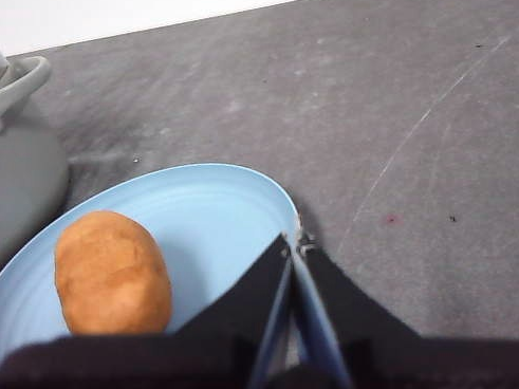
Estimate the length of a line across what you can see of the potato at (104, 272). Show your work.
True size ≈ 5.6 cm
Opposite edges: (55, 274), (164, 270)
Apparent size = √((164 - 55)² + (274 - 270)²) = 109 px
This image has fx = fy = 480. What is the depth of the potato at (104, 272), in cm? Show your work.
Distance from the camera = focal length × true size / apparent size = 480 × 5.6 / 109 = 24.7 cm
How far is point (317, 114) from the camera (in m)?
0.442
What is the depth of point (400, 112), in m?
0.409
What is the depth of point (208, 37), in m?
0.708
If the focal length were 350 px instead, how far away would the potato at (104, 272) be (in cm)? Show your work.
Distance from the camera = focal length × true size / apparent size = 350 × 5.6 / 109 = 18.0 cm
